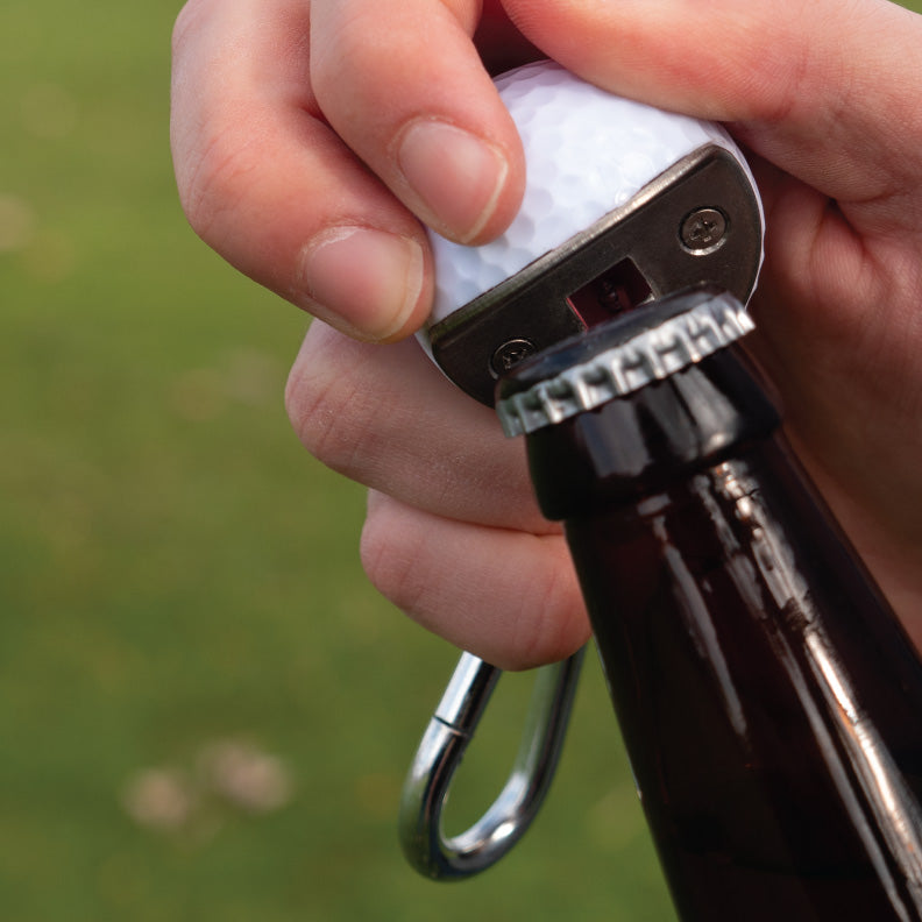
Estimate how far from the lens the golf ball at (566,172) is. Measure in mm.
Roughly 253 millimeters.
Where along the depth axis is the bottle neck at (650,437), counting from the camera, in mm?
The camera is 219 millimeters from the bottle neck at (650,437).
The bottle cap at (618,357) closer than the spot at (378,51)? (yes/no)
Yes
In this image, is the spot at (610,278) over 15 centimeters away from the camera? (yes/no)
Yes
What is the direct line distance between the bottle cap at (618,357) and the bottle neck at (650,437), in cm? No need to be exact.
Roughly 1 centimeter.
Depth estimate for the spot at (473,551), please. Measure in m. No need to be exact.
It's roughly 0.34 meters from the lens.
